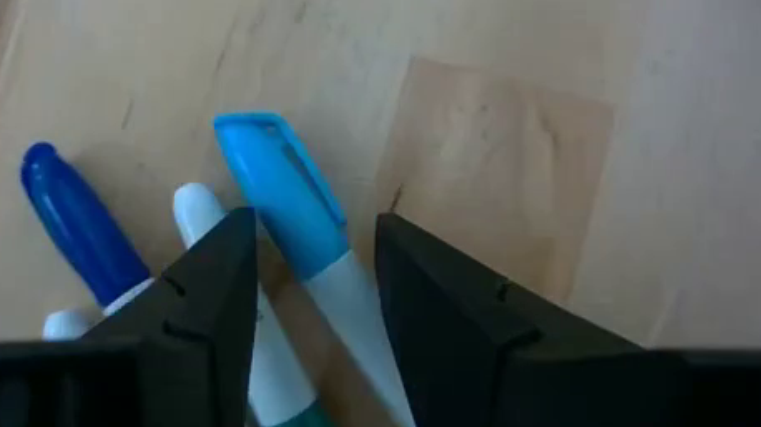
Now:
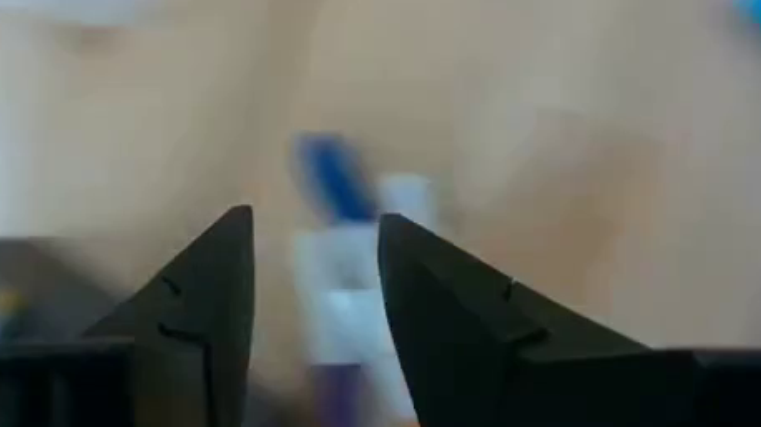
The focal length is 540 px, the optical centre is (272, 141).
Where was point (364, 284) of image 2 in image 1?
hidden
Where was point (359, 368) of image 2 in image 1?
out of view
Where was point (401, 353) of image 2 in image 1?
on the gripper
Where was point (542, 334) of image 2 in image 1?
on the gripper
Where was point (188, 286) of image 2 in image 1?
on the gripper
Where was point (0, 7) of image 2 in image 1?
out of view
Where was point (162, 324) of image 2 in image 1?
on the gripper
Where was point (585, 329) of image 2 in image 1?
on the gripper
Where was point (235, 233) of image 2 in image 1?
on the gripper
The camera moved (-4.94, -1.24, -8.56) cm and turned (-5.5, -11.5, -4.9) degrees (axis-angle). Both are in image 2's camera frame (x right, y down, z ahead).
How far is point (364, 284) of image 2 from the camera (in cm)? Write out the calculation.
In image 1: hidden, so can't triangulate
Estimated depth ≈ 21.5 cm
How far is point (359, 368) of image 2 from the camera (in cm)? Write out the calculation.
In image 1: out of view, so can't triangulate
Estimated depth ≈ 21.4 cm
